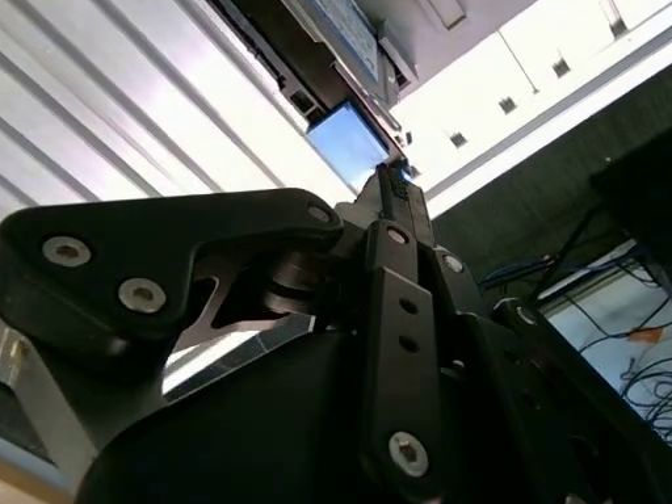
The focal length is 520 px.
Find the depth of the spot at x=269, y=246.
~106mm
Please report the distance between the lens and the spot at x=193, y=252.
~90mm
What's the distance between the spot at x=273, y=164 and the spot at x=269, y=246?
~277mm
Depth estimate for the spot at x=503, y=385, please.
~86mm
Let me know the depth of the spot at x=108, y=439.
~69mm
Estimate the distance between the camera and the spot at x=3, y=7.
~319mm
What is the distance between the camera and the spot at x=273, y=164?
~374mm
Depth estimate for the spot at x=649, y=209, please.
~1081mm
